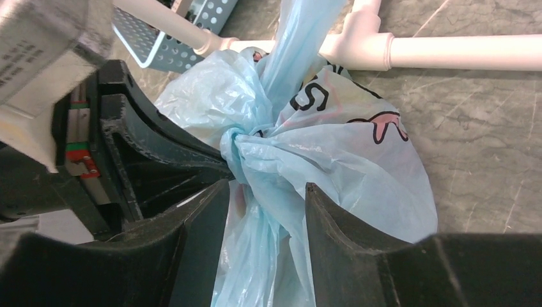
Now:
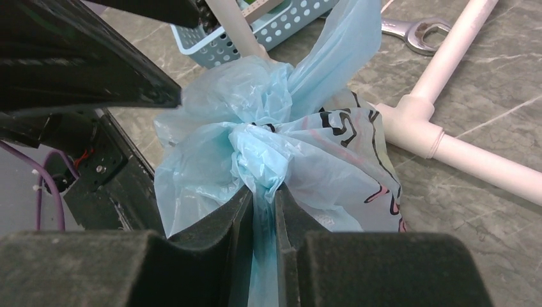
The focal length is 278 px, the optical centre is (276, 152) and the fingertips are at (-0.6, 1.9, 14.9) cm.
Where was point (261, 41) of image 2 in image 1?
[208, 25]
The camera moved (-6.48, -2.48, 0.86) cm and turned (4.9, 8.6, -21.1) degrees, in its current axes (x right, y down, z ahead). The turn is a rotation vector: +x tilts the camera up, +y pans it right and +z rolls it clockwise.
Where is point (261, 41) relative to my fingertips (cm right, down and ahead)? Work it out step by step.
Same point in image 1: (208, 25)
Lens distortion: small
Without the rotation = (208, 25) rotated by (-4.9, -8.6, 21.1) degrees = (213, 25)
Disparity in x = 213 - 261 = -48 px
Pixels from centre = 213 - 276 = -63 px
Depth = (focal length × move right - pixels from centre × move ahead) / disparity = (278 × (-6.48) - (-63) × 0.86) / (-48) = (-1801.44 - (-54.18)) / (-48) = -1747.26 / (-48) = 36.4 cm
Right of the camera = (x - centre x) × depth / focal length = (261 - 276) × 36.4 / 278 = -2.0 cm
Down from the camera = (y - centre y) × depth / focal length = (41 - 152) × 36.4 / 278 = -14.5 cm
Offset = (right, down, depth) - fingertips = (-2.0, -14.5, 36.4) - (-0.6, 1.9, 14.9) = (-1.4, -16.4, 21.5) cm
Between the fingers? no
